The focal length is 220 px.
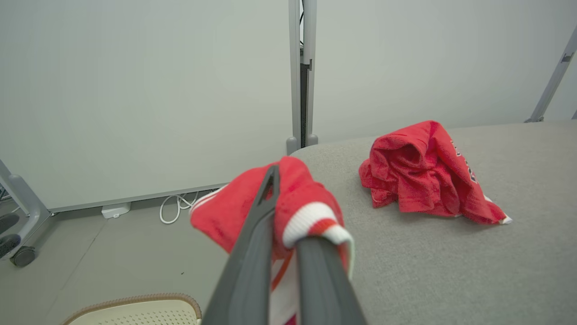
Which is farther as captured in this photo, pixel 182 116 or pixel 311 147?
pixel 182 116

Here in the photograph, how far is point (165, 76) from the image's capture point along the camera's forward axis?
0.625m

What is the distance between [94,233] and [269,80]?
2.723 feet

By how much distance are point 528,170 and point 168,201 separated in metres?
1.073

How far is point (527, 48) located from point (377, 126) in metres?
0.626

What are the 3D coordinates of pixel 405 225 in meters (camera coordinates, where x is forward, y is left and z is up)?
(0.298, -0.161, -0.089)

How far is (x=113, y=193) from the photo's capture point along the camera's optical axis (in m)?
0.793

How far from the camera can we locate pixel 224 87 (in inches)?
26.48

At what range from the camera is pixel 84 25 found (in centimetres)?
52.5

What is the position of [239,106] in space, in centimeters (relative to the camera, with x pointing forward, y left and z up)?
(71.1, 15.5, 17.3)

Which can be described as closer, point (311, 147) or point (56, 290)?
point (311, 147)

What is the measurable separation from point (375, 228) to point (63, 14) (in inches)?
32.84

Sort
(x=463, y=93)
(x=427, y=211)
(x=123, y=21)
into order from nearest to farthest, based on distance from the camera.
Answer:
(x=427, y=211) → (x=123, y=21) → (x=463, y=93)

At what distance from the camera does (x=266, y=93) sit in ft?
2.313

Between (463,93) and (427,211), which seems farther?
(463,93)

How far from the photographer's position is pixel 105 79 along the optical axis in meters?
0.599

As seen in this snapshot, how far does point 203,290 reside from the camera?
59.5cm

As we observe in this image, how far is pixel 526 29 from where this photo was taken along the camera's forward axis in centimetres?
72.1

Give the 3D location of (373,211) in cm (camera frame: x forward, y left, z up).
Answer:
(32.5, -12.8, -7.5)

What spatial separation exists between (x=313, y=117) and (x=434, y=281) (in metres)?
0.621

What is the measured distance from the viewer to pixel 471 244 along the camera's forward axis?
26.4cm

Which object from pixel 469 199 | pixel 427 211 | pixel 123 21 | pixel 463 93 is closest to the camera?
pixel 469 199

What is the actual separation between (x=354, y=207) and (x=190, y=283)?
543mm
